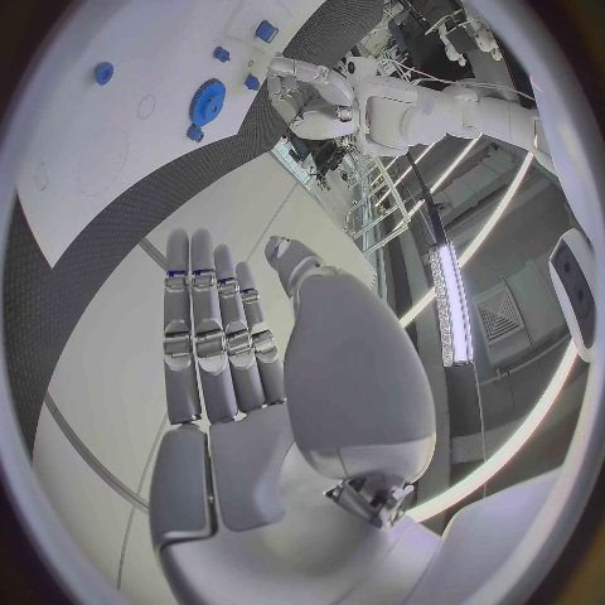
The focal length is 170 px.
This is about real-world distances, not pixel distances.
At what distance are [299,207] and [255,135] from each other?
93.1 cm

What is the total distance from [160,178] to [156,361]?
1.00 metres

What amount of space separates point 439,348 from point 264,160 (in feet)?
9.00

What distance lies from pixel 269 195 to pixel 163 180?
1176 millimetres

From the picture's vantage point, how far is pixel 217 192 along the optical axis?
1.10 metres

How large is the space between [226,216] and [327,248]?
31.94 inches

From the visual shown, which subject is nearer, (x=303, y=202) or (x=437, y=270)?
(x=437, y=270)

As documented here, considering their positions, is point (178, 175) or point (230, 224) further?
point (230, 224)

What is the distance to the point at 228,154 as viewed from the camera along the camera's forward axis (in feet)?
1.15

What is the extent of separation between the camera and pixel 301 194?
1.28 meters

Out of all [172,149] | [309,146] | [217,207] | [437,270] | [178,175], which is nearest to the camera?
[172,149]

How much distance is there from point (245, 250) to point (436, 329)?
8.536 feet

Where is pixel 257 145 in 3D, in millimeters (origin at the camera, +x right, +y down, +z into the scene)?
(-130, -417, 468)

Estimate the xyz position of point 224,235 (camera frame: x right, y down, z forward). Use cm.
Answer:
(-51.9, -38.8, 113.4)

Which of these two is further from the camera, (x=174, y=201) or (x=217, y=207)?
(x=217, y=207)

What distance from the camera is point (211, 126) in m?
0.21

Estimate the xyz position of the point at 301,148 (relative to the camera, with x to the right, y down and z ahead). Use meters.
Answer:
(0.057, -1.380, 1.614)

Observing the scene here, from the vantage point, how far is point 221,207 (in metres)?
1.12

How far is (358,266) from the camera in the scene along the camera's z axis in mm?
1408

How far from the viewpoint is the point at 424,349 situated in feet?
6.66

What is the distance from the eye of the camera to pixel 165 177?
0.658 feet

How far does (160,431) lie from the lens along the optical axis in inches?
28.99

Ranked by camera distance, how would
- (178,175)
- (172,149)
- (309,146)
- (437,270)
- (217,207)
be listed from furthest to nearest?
1. (309,146)
2. (217,207)
3. (437,270)
4. (178,175)
5. (172,149)
